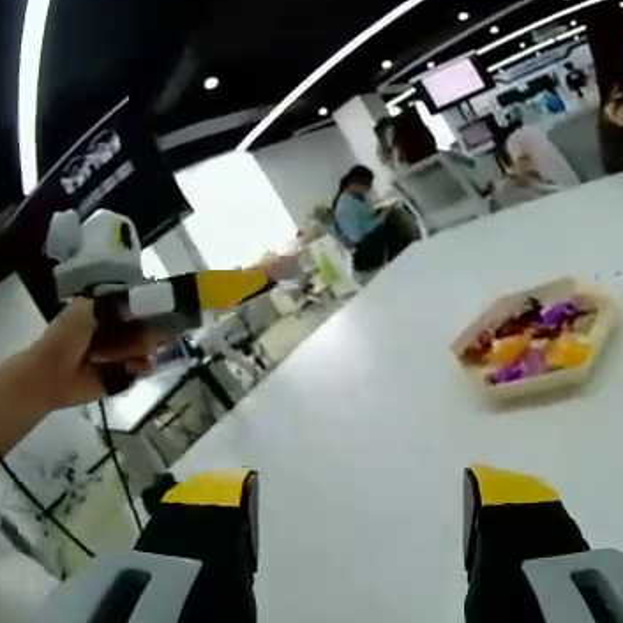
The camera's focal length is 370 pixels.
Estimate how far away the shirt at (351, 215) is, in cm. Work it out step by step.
Real span: about 32.9 cm
Edges: (337, 201), (368, 232)
Span in pixels = sqrt((368 - 337)^2 + (232 - 201)^2) = 44 px
Depth = focal length * real span / span in pixels = 370 * 32.9 / 44 = 276.7 cm
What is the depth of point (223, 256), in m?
4.683
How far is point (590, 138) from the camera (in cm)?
111.4
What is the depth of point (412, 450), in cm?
37.4
